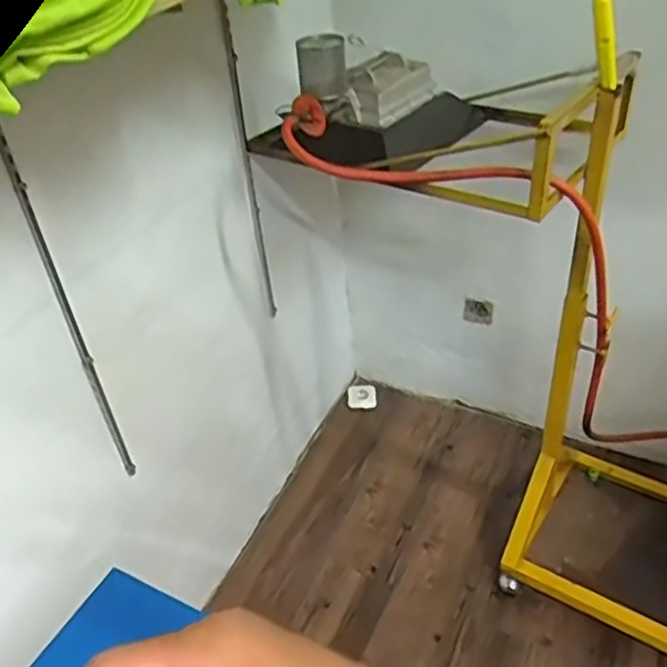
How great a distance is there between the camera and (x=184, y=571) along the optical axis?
1.46 m

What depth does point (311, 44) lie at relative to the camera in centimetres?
117.4

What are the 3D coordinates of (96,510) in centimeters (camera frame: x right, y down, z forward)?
(-40.9, 30.7, 122.2)

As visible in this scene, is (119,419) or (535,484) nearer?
(119,419)

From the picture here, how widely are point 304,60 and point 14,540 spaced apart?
0.90m

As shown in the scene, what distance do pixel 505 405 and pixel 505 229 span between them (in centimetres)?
71.1

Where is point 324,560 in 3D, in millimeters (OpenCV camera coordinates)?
(-22, 539, 1676)

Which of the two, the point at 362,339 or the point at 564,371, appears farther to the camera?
the point at 362,339

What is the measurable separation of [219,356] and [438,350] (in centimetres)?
75.7

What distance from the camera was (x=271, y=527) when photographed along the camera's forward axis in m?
1.74

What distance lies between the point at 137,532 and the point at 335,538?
0.57 meters

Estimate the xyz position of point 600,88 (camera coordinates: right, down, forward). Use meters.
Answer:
(0.403, -0.369, 1.065)

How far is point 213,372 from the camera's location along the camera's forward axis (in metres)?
1.47

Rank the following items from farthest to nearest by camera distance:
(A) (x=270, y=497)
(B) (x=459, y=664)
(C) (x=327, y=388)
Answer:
(C) (x=327, y=388) > (A) (x=270, y=497) > (B) (x=459, y=664)

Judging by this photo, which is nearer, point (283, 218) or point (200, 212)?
point (200, 212)

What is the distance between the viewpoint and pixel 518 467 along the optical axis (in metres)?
1.93

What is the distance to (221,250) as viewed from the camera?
1412 mm

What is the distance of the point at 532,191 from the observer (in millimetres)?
1065

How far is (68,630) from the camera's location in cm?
79.0

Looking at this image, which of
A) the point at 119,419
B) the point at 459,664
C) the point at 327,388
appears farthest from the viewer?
the point at 327,388

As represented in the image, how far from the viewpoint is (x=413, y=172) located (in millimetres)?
1115

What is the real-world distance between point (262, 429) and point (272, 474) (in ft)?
0.58

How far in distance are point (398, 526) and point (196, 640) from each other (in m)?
1.64
